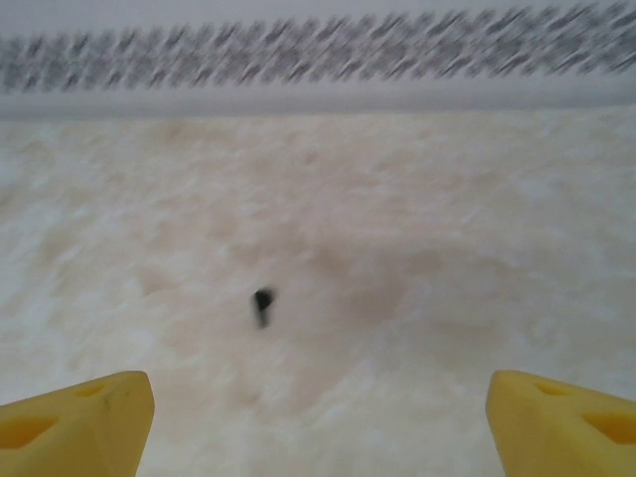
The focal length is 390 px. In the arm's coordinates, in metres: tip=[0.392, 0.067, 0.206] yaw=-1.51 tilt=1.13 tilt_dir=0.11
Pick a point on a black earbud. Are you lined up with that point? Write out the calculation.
Black earbud: pixel (261, 303)
Spot straight below the gripper: below the picture
Error right in the picture ≈ -0.068 m
Error up in the picture ≈ 0.133 m
Picture right, in the arm's axes = (cos(yaw), sin(yaw)) = (cos(-1.51), sin(-1.51)) = (0.061, -0.998)
Picture up, in the arm's axes = (-sin(yaw), cos(yaw)) = (0.998, 0.061)
Move = error right × picture right + error up × picture up = -0.068 × (0.061, -0.998) + 0.133 × (0.998, 0.061) = (0.129, 0.076) m
Goal = tip + move = (0.392, 0.067) + (0.129, 0.076) = (0.521, 0.143) m
Length of the move = √(0.129² + 0.076²) = 0.150 m
Lined up (within 0.02 m)? 0.150 ≥ 0.02, so no
